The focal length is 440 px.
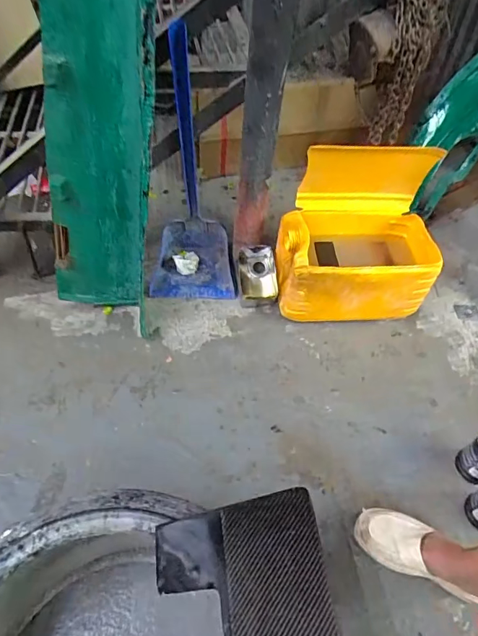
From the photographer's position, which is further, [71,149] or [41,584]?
[71,149]

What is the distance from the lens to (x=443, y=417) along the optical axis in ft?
3.614

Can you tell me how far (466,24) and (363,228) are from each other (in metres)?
1.157

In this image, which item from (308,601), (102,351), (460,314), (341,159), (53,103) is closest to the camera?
(308,601)

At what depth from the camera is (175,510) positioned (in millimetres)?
715

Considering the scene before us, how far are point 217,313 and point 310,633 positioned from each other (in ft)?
2.746

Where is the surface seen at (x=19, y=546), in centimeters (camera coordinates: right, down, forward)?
(-34.0, 35.4, 68.1)

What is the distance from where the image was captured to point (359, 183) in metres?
1.178

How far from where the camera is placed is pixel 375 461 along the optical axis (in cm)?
102.7

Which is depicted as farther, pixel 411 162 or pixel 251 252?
pixel 251 252

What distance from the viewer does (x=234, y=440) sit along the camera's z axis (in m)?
1.041

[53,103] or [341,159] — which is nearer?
[53,103]

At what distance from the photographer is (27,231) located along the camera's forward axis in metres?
1.335

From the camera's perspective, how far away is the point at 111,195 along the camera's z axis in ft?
3.540

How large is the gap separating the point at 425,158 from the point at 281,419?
0.762 metres

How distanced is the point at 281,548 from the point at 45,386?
0.756 meters

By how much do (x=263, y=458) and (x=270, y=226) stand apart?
2.939ft

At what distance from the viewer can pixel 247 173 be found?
1.169 metres

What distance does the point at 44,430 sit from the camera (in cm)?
106.0

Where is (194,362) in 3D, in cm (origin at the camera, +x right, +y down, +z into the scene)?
(-12.0, 12.0, 119.2)

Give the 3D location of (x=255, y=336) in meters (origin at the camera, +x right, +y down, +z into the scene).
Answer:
(0.046, 0.052, 1.237)

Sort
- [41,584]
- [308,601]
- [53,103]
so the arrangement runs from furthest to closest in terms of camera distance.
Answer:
[53,103], [41,584], [308,601]

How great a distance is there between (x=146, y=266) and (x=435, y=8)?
3.252 ft
